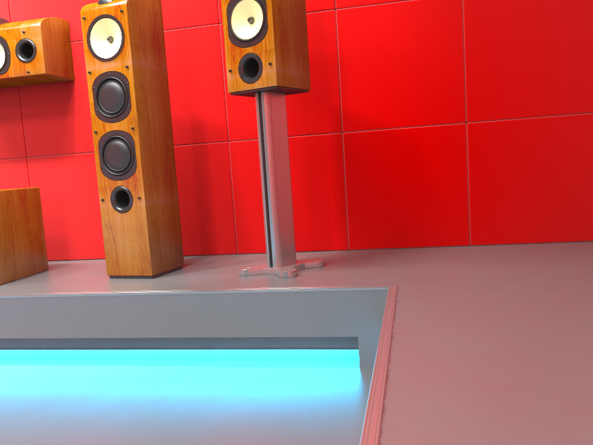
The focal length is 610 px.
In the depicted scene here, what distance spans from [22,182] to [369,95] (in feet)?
5.51

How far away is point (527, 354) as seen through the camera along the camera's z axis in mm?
1151

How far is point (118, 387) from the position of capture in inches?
71.6

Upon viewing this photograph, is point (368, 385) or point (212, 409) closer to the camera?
point (212, 409)

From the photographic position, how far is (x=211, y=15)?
2.64m

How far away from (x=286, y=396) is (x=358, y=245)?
1065mm

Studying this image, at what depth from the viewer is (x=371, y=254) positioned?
8.14 ft

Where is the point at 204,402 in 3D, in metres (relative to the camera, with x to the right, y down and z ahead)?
(-0.25, 0.49, 1.66)

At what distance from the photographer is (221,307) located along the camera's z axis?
6.34 ft

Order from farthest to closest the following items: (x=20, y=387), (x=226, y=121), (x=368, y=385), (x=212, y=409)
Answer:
(x=226, y=121)
(x=20, y=387)
(x=368, y=385)
(x=212, y=409)

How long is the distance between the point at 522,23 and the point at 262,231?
52.5 inches

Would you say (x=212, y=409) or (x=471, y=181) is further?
(x=471, y=181)

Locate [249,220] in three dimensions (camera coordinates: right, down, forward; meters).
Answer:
(-0.21, -0.01, 2.71)

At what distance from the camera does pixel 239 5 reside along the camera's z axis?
2.08 meters

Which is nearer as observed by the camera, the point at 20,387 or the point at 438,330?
the point at 438,330

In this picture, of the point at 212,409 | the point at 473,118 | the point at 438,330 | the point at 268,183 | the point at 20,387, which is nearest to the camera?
the point at 438,330

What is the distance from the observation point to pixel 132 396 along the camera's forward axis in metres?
1.74

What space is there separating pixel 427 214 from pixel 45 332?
1544 mm

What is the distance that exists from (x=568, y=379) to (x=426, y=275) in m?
0.96

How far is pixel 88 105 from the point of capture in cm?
279

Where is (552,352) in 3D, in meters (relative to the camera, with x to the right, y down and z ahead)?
(0.48, 0.24, 1.15)

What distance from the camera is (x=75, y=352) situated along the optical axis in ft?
7.31

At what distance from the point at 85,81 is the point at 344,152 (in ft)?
4.03
